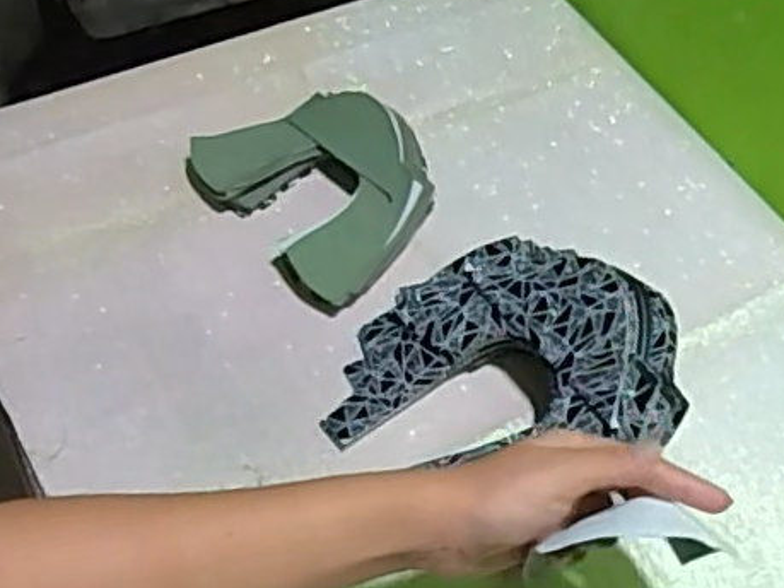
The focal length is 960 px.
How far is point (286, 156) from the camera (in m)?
0.710
